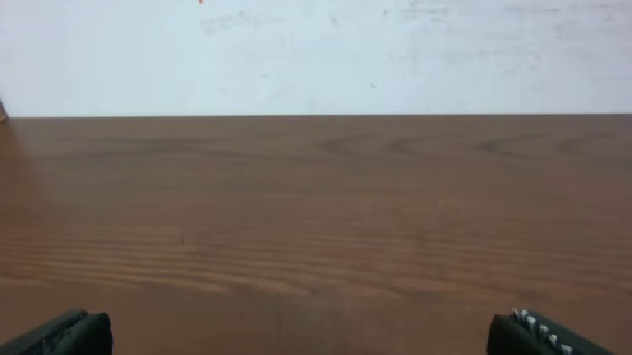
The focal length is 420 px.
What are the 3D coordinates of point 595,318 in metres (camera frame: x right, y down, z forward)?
(0.200, 0.101, 0.298)

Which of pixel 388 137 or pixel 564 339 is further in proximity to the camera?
pixel 388 137

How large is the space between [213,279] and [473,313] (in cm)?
20.2

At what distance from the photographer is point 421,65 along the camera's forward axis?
58.3cm

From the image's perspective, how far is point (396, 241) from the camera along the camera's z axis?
37.3 cm

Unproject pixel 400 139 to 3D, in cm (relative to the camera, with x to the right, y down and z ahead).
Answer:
(10.9, -4.9, 54.6)

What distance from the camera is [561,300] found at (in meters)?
0.312

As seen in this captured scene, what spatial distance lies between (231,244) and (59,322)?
0.300 meters

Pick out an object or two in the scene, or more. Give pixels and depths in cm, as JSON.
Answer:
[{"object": "white wall", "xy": [404, 33], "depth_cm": 56.5}]

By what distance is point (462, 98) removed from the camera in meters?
0.603

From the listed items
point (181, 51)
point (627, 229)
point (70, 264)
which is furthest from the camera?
point (181, 51)

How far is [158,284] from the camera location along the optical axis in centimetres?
33.4

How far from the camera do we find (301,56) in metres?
0.586

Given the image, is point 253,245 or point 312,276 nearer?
point 312,276

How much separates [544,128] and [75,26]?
0.666 meters

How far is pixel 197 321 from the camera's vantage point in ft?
0.989

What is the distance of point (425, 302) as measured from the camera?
0.314 meters

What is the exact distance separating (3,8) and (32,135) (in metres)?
0.182
